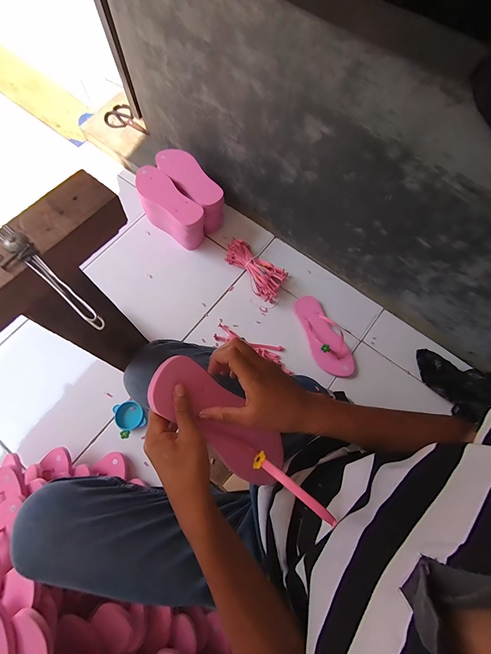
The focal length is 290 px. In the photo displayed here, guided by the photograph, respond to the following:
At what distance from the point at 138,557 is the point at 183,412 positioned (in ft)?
0.616

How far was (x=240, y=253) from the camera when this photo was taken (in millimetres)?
850

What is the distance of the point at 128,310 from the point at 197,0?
66.0cm

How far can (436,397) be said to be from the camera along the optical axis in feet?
2.448

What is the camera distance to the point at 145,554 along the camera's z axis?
35.3cm

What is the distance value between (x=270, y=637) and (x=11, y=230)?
462 millimetres

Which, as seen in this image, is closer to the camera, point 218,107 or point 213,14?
point 213,14

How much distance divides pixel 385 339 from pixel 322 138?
1.730 feet

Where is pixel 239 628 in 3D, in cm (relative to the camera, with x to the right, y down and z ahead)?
(-0.6, 29.6, 28.6)

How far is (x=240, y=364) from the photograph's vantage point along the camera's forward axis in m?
0.327

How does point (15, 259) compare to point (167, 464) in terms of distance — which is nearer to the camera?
point (15, 259)

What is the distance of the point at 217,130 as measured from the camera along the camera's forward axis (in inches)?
29.40

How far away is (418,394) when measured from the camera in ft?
2.484

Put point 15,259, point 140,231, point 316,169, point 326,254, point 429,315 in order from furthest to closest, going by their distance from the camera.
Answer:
1. point 140,231
2. point 326,254
3. point 429,315
4. point 316,169
5. point 15,259

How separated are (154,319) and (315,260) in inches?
19.92

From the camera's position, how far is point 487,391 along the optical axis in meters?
0.653

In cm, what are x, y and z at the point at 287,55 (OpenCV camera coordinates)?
(7.4, -47.4, 50.9)

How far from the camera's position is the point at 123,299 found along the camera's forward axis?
32.89 inches

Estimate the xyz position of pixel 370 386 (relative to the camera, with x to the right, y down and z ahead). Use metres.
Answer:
(0.330, 0.156, 0.769)

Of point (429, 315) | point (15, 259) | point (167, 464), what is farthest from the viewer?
point (429, 315)

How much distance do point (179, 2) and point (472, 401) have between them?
1.036 metres

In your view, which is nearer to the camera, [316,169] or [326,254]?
[316,169]

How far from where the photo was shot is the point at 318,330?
2.625ft
